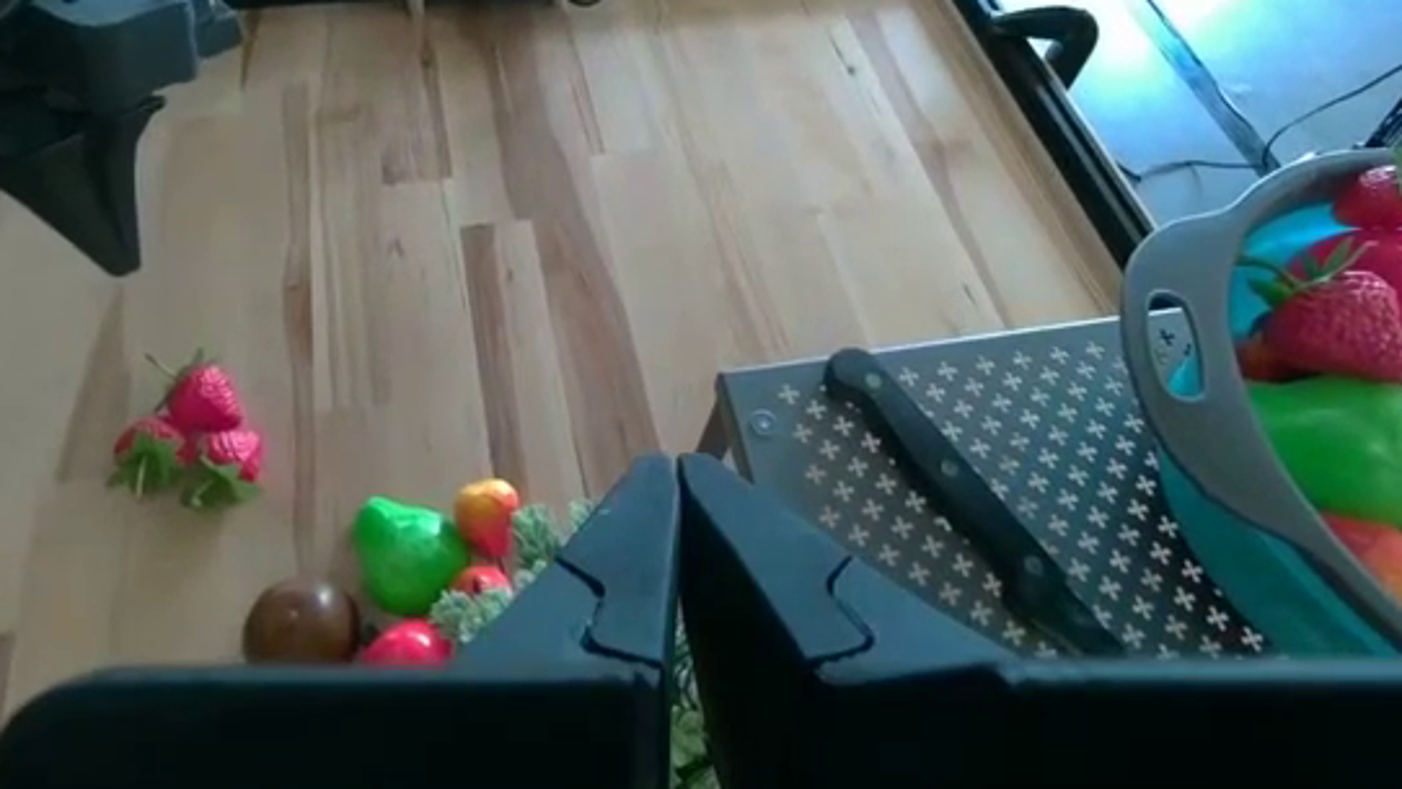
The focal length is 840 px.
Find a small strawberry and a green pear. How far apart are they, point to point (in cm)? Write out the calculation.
Small strawberry: at (231, 451), depth ~ 39.4 cm
Green pear: at (409, 544), depth ~ 38.1 cm
Gap across the image ~ 9.7 cm
Depth gap = 39.4 - 38.1 = 1.3 cm
Straight-line distance = sqrt(gap across the image**2 + depth gap**2) = sqrt(9.7**2 + 1.3**2) = 9.8 cm
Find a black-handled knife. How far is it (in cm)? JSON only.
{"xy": [1041, 598], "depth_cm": 26.6}
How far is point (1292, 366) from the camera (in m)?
0.25
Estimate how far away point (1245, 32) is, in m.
2.09
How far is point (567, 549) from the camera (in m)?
0.07
